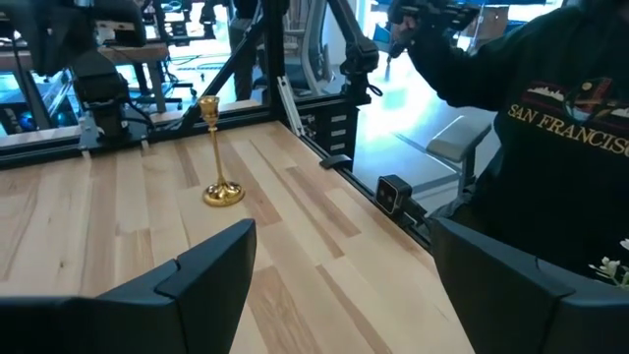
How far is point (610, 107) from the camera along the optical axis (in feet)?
1.415

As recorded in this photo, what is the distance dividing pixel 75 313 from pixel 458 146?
900 millimetres

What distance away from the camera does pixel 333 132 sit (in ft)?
3.018

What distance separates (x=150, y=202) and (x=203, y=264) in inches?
20.43

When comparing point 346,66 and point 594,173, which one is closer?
point 594,173

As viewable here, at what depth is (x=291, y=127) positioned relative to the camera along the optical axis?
770 millimetres

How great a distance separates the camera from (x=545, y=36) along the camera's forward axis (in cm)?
51.7

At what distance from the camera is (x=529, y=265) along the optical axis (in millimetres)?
70

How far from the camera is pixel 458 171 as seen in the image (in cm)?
230.6

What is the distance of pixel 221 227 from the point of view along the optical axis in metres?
0.474

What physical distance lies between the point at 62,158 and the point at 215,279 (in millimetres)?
769

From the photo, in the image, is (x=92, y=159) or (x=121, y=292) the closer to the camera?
(x=121, y=292)

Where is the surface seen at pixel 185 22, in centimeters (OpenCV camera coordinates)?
(-93.9, -113.1, 226.0)

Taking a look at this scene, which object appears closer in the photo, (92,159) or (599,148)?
(599,148)

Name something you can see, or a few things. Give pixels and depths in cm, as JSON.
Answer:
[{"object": "dark sweatshirt", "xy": [560, 128], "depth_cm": 48.1}]

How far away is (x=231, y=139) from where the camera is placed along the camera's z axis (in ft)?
2.415

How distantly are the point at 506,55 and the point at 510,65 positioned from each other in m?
0.020

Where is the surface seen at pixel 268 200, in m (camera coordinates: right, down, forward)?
(-0.080, 0.033, 0.533)
